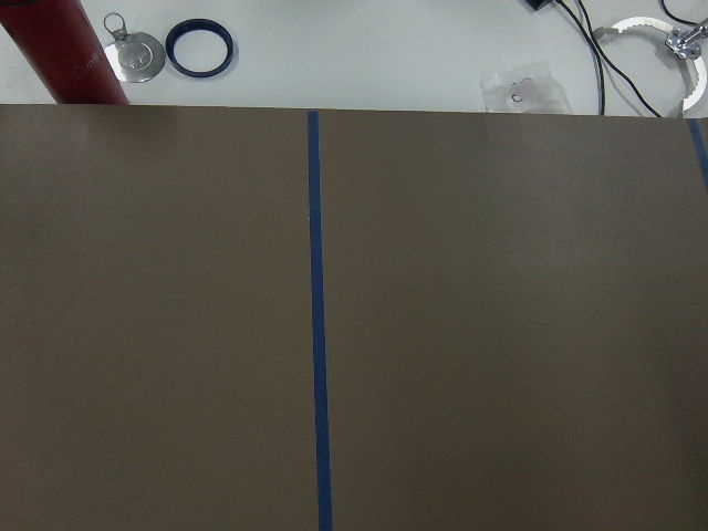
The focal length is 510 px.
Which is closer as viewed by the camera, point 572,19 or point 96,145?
point 96,145

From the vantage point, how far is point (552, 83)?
64.3 centimetres

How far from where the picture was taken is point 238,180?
0.47 meters

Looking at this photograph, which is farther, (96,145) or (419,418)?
(96,145)

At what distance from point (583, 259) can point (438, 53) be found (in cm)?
32.8

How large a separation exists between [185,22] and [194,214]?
1.011 feet

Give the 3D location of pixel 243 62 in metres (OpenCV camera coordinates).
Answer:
(-0.132, -0.245, 0.613)

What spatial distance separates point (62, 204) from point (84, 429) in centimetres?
19.1

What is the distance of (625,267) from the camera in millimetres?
483

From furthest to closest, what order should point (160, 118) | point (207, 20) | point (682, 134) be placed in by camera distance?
1. point (207, 20)
2. point (682, 134)
3. point (160, 118)

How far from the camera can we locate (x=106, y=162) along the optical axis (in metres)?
0.46

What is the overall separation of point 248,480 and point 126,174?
0.923 ft

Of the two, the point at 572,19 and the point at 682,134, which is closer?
the point at 682,134

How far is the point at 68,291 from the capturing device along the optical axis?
1.379ft

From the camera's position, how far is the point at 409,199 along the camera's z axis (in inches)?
18.86

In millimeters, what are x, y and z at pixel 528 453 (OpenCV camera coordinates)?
(143, 153, 423)

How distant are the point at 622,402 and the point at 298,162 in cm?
35.8

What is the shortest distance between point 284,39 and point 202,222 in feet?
1.00

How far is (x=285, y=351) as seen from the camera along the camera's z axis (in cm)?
42.6

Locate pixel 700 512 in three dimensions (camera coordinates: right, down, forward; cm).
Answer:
(28.9, 20.4, 42.4)

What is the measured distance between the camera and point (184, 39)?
0.62 meters

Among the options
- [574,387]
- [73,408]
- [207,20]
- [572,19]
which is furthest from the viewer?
[572,19]

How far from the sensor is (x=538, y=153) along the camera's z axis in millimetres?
510
